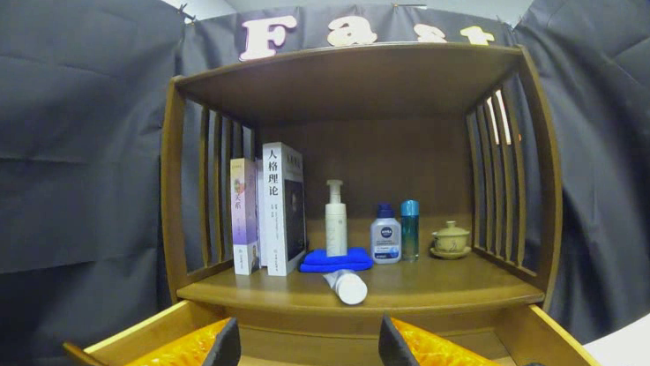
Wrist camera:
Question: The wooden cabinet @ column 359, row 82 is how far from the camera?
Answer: about 489 mm

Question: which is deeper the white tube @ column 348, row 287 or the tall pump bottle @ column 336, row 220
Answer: the tall pump bottle

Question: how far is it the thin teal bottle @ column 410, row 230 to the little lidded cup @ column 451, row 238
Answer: about 90 mm

